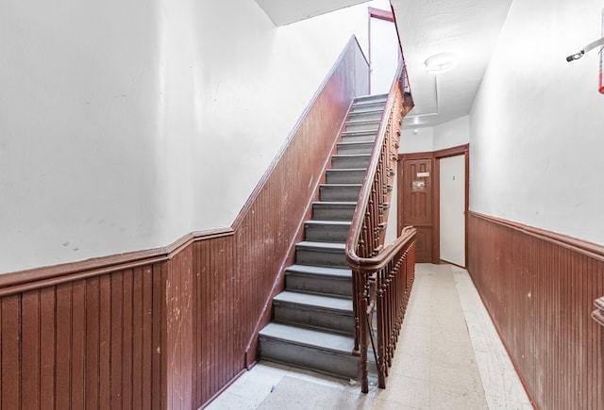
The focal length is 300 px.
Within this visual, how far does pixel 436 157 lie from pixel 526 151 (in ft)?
11.8

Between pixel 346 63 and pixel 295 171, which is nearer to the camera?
pixel 295 171

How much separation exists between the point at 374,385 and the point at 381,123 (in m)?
2.00

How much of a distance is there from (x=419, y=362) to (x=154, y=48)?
2437 millimetres

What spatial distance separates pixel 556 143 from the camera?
4.80ft

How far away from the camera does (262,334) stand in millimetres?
2227

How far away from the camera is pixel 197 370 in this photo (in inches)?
64.3

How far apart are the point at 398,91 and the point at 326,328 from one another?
282cm

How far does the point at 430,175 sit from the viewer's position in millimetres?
5406

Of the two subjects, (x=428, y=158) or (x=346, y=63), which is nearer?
(x=346, y=63)

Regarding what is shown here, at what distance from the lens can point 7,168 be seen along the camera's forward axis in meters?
0.79

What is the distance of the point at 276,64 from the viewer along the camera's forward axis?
2.54m

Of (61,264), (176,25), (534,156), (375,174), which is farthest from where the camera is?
(375,174)

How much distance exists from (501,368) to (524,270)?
28.2 inches

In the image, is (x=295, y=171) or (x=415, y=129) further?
(x=415, y=129)

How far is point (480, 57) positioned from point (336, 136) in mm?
1775

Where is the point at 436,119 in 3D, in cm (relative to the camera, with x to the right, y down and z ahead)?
(218, -139, 494)

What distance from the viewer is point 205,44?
1657 millimetres

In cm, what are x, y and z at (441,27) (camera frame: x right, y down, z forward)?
(110, -140, 240)

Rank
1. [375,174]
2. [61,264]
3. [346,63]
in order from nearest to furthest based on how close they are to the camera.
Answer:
[61,264]
[375,174]
[346,63]

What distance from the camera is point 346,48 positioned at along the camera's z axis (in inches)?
177

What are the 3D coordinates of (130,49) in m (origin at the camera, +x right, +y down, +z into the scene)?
(-0.63, -0.58, 1.13)

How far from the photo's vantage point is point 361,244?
2016 mm
